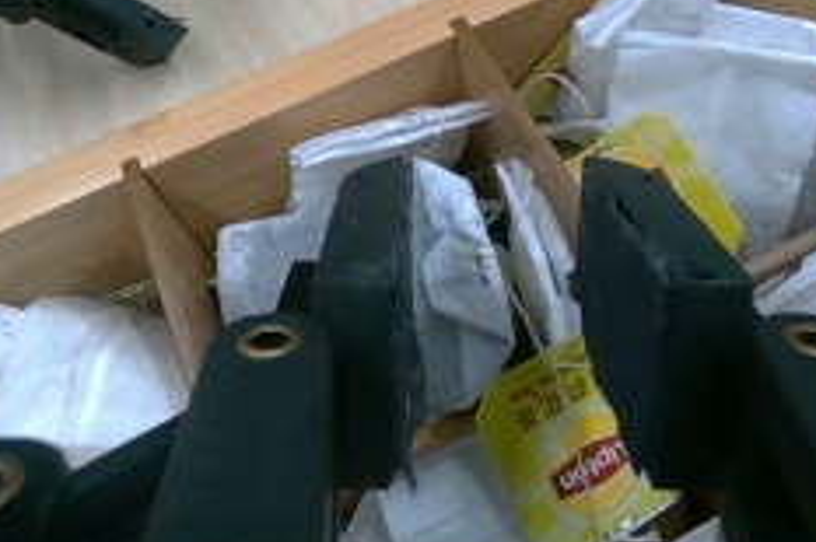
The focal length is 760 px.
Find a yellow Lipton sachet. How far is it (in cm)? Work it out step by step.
Pixel: (558, 459)
Edge pixels: (516, 371), (608, 536)
Size in the image = sqrt((608 - 516)^2 + (536 - 371)^2) = 189 px
Real size: about 3.0 cm
Depth = focal length * real size / size in the image = 760 * 3.0 / 189 = 12.1 cm
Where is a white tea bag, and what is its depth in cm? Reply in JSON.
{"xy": [460, 257], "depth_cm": 10.4}
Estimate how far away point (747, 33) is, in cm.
14.5
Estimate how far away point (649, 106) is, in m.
0.147
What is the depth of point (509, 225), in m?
0.143
